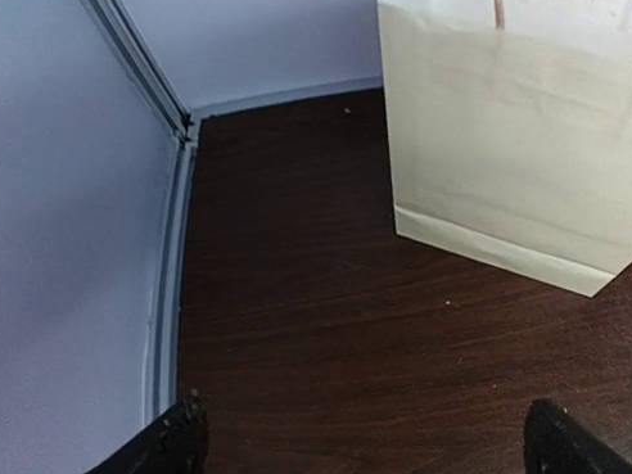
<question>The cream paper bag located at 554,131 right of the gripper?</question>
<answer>Yes.</answer>
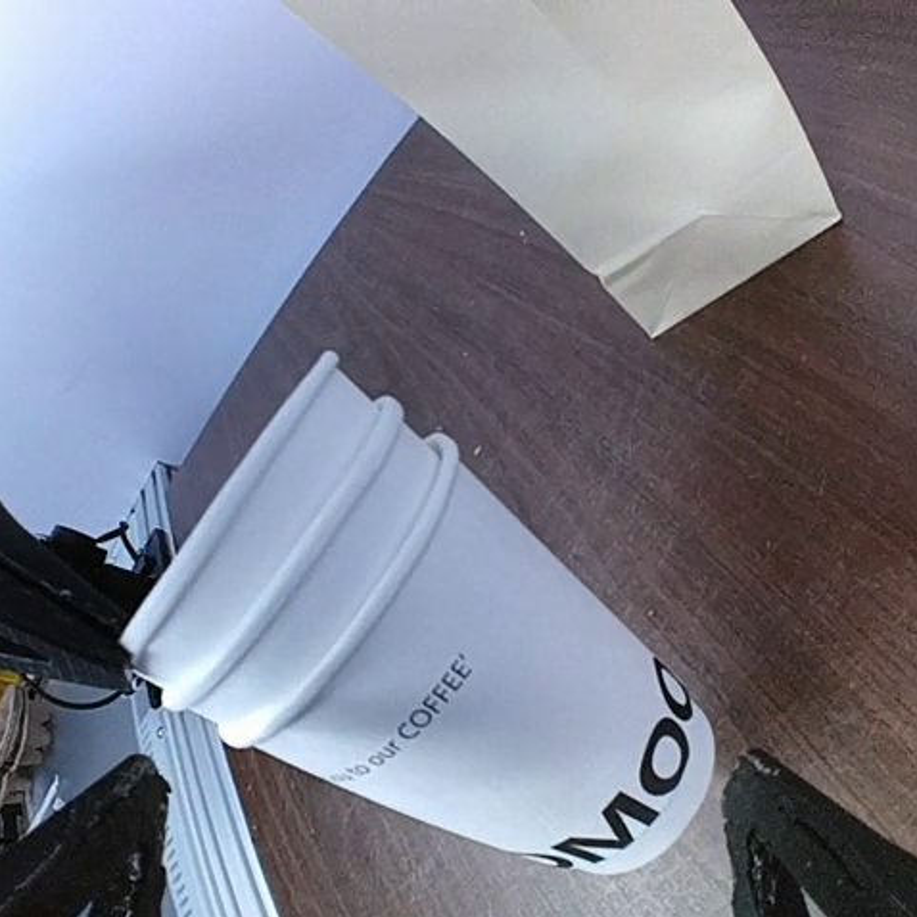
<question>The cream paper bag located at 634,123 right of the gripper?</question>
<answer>Yes.</answer>
